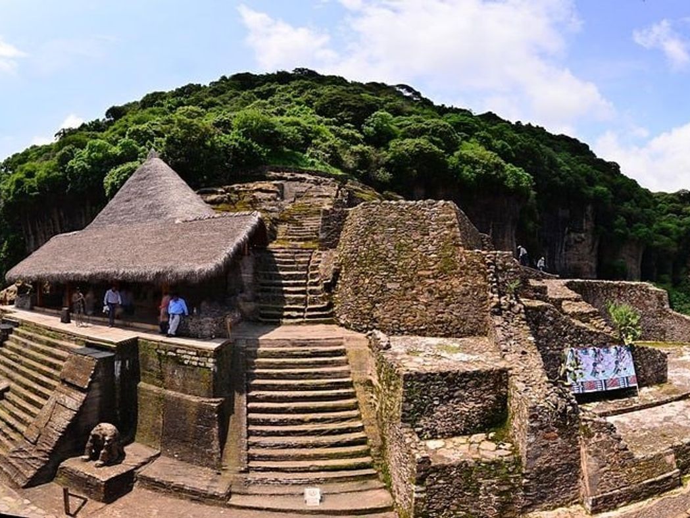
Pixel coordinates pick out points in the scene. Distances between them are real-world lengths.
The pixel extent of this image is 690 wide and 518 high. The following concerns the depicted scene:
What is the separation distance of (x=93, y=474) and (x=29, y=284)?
1109 centimetres

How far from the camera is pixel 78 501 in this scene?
26.7 feet

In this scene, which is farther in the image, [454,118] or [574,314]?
[454,118]

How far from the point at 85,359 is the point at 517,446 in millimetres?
8034

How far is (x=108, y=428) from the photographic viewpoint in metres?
8.86

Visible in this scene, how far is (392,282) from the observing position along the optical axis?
11647mm

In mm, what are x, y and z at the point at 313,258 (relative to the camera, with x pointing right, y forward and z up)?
(-899, 14532, 20)

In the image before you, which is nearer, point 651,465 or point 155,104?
point 651,465

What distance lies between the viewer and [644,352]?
44.9ft

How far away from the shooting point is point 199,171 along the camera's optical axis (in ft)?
76.1

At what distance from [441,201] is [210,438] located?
6.96 metres

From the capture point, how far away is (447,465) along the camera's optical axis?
298 inches

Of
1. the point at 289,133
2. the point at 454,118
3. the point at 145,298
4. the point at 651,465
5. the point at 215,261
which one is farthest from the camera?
the point at 454,118

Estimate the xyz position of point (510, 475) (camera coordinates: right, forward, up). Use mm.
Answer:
(2487, 7860, -3266)

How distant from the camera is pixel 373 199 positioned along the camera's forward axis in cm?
2326

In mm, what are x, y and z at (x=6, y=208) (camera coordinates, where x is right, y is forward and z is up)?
(-22839, 33958, 3426)

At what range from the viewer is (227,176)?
2363 centimetres

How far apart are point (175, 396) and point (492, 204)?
93.1ft

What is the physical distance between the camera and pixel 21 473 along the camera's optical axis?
28.9 feet

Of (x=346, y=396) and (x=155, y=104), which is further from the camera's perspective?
(x=155, y=104)

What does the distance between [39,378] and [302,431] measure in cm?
631

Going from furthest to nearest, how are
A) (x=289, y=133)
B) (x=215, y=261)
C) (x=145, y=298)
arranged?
(x=289, y=133) > (x=145, y=298) > (x=215, y=261)

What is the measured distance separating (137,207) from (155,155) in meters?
3.73
